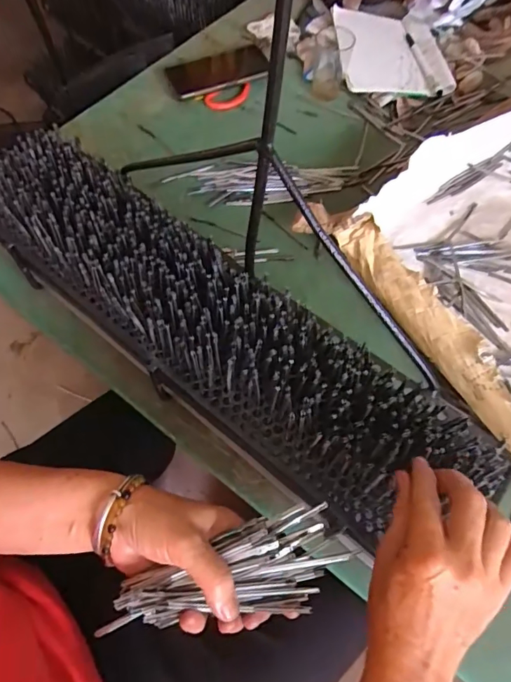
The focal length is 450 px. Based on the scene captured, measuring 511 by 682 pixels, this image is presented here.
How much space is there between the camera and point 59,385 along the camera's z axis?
1148 millimetres

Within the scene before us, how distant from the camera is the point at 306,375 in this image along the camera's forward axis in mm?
376

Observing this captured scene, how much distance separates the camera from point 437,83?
72.4cm

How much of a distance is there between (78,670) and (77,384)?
862 mm

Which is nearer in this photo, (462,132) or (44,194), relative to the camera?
(44,194)

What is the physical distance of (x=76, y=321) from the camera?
525mm

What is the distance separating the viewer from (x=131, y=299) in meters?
0.407

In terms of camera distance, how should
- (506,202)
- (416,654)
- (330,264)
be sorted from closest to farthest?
(416,654), (330,264), (506,202)

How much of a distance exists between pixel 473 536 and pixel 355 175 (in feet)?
1.732

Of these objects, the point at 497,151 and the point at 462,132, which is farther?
the point at 497,151

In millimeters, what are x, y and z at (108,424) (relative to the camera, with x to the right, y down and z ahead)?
(-196, 111, 599)

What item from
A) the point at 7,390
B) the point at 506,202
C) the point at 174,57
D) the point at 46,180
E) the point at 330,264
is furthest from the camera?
the point at 7,390

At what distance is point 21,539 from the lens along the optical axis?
1.032ft

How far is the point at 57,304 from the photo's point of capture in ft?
1.775

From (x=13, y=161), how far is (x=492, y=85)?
731 millimetres

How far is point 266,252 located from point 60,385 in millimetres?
789

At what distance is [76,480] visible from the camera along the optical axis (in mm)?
321

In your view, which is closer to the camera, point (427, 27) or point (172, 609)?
point (172, 609)

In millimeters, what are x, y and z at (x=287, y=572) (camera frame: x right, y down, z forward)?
(22, 159, 307)

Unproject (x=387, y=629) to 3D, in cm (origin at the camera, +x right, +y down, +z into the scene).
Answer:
(8.0, 17.6, 27.3)

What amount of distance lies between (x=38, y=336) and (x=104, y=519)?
1.050 meters

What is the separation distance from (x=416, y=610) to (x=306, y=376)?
0.179 m

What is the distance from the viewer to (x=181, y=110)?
72.1 centimetres
